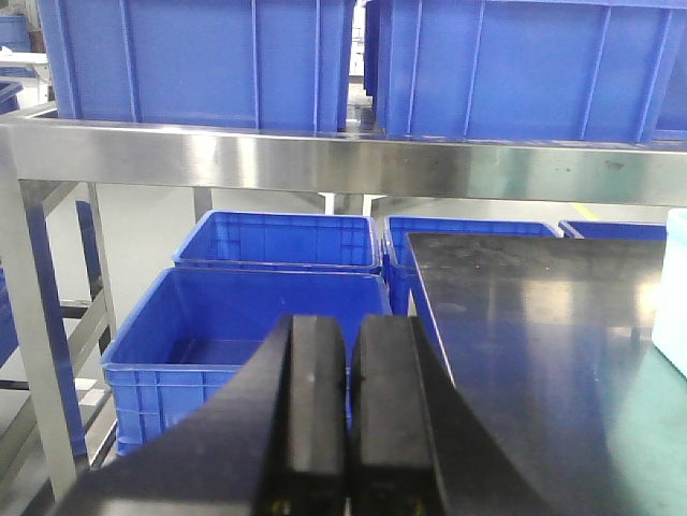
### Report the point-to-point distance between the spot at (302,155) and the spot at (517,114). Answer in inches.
Approx. 10.1 in

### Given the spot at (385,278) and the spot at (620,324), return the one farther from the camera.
The spot at (385,278)

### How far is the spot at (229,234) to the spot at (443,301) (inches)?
Approx. 37.5 in

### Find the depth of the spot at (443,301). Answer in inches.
Approx. 17.9 in

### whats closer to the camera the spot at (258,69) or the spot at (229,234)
The spot at (258,69)

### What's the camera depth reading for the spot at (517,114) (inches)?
Approx. 24.2 in

